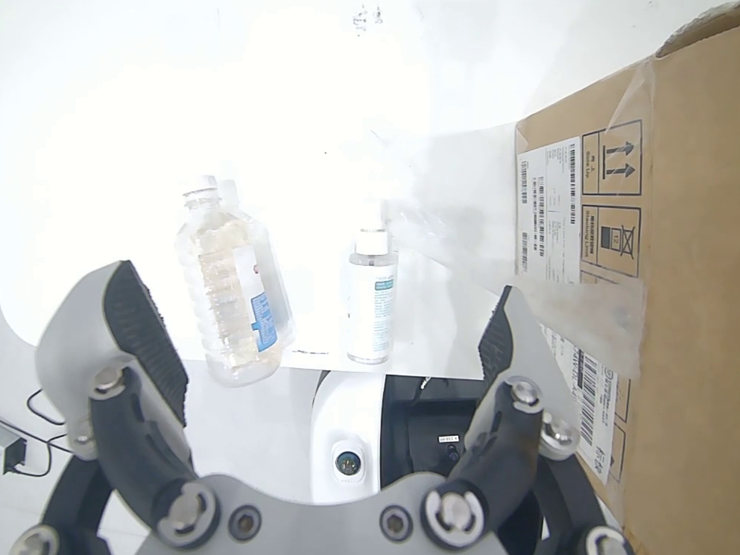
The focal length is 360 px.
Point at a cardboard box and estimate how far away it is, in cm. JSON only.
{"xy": [691, 196], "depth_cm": 11.7}
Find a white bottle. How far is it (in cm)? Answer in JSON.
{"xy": [214, 248], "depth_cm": 28.2}
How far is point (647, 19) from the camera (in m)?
0.257
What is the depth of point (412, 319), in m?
0.336
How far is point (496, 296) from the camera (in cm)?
32.1
